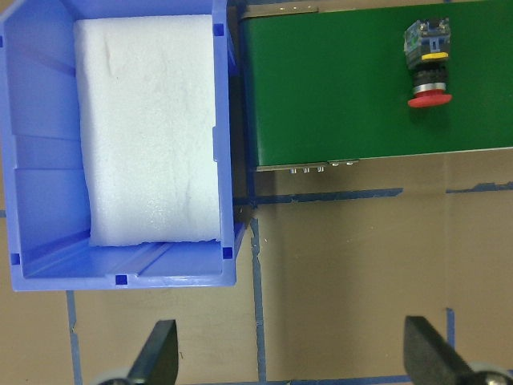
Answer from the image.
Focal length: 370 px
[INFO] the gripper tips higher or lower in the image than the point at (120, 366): higher
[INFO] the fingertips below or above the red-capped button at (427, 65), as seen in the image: below
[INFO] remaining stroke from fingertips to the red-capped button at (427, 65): 8.4 in
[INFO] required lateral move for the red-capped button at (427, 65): right
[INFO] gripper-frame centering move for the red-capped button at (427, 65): right by 5.9 in, then up by 6.3 in
